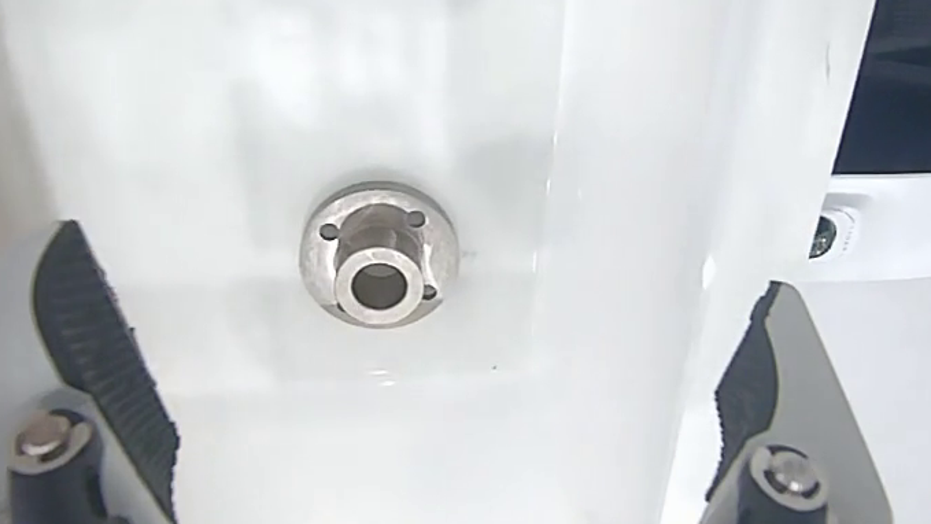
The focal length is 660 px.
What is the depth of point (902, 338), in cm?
111.8
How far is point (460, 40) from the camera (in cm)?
20.5
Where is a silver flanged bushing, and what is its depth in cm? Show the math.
Pixel: (381, 248)
Opposite edges: (300, 255), (457, 255)
Size in the image = 457 − 300 = 157 px
Physical size ≈ 5.4 cm
Depth = focal length × physical size / size in the image = 660 × 5.4 / 157 = 22.7 cm
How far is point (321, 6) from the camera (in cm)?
19.8
